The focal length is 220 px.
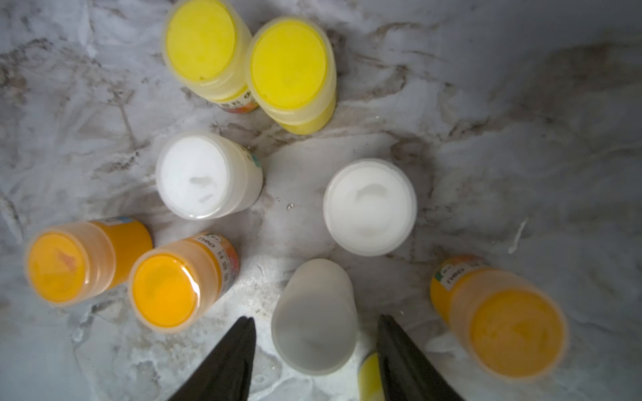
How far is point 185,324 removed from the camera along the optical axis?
0.305 feet

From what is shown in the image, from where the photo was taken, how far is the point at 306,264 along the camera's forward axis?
114mm

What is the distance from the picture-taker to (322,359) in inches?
3.38

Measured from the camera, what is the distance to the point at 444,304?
0.096 m

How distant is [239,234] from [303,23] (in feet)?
0.312

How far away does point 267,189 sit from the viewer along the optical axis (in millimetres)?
120

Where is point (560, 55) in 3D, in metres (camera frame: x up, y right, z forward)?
(0.060, 0.110, 0.101)

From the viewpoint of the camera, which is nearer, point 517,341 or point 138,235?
point 517,341

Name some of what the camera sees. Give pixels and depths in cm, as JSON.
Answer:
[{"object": "white can", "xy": [314, 298], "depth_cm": 8.7}]

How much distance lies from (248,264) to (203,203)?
0.048 m

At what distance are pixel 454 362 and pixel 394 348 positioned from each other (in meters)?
0.065

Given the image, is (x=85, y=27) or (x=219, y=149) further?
(x=85, y=27)

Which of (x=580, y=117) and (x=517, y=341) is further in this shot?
(x=580, y=117)

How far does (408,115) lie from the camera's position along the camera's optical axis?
11.0cm

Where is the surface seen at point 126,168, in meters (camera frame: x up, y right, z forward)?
(0.016, -0.108, 0.128)

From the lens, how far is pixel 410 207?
0.080m

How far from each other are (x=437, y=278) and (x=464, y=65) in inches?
3.71

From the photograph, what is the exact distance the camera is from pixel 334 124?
114mm
